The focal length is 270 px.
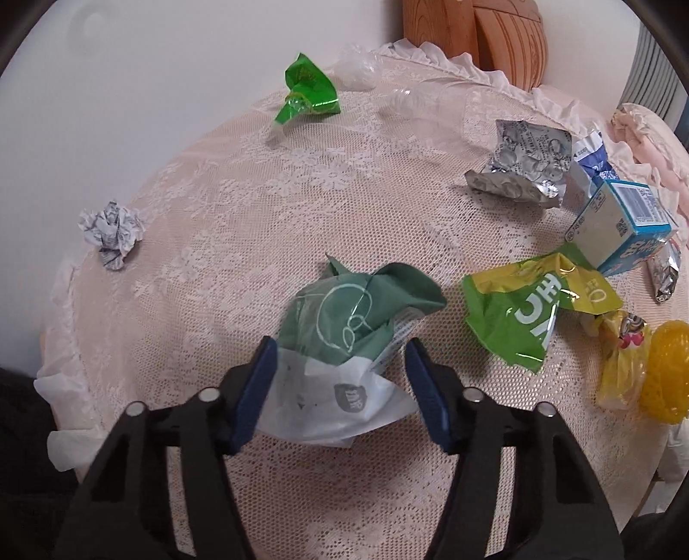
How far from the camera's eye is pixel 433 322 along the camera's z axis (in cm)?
13.5

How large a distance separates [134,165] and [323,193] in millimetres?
228

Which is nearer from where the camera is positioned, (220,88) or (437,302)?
(437,302)

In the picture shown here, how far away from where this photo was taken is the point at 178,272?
0.553 feet

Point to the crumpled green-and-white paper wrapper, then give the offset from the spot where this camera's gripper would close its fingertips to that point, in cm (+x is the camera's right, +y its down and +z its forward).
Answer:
(344, 344), offset (0.2, -1.2, -3.7)

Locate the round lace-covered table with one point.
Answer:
(344, 206)

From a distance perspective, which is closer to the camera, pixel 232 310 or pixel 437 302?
pixel 437 302

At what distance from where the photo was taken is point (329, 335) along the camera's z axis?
9.6 cm

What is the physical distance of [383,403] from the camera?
0.319 ft

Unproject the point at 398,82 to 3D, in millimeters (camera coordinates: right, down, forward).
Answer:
(75, -251, 262)

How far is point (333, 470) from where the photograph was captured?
107mm

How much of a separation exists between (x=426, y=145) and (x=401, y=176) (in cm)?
5.0

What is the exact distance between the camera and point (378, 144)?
201 millimetres

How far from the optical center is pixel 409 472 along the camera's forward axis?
0.10m

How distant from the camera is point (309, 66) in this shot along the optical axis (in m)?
0.19

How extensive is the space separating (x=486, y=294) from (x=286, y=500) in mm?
145

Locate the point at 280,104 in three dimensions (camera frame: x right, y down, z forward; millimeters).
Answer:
(-70, -210, 260)

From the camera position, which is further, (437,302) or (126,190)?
(126,190)

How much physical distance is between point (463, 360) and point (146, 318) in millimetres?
209
